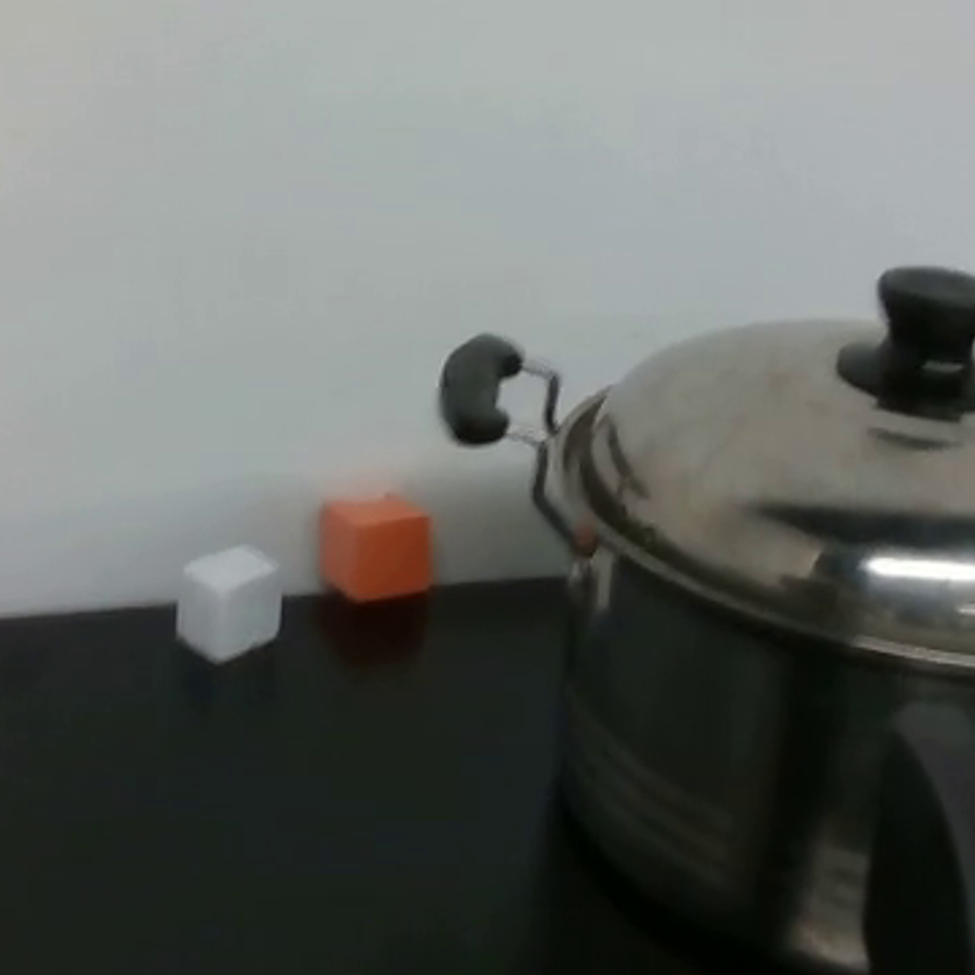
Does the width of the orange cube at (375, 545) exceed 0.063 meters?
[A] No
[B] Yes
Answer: A
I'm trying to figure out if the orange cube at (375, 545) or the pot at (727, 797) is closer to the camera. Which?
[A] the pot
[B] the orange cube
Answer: A
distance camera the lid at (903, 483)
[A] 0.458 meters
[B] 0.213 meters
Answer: A
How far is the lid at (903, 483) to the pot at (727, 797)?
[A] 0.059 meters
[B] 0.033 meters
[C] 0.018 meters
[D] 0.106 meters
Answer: D
